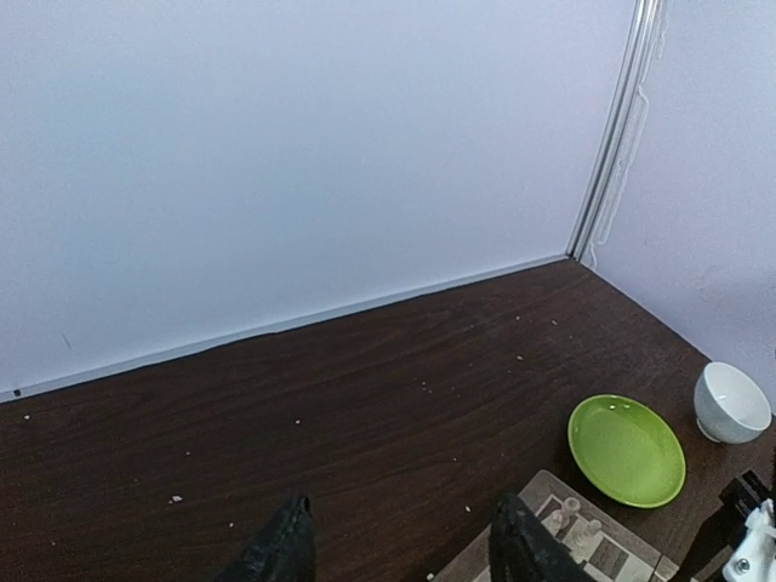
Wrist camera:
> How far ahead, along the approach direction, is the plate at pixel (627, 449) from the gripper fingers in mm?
221 millimetres
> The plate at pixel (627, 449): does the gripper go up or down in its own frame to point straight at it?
down
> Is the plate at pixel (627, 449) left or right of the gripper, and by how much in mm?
247 millimetres to the right
